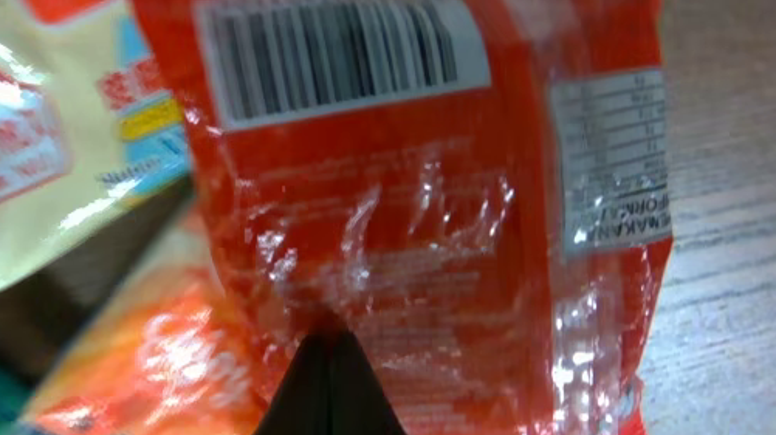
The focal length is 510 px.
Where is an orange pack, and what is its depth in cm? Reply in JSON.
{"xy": [417, 87], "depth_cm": 8.6}
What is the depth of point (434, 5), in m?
0.088
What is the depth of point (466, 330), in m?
0.098
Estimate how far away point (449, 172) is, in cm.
8.9
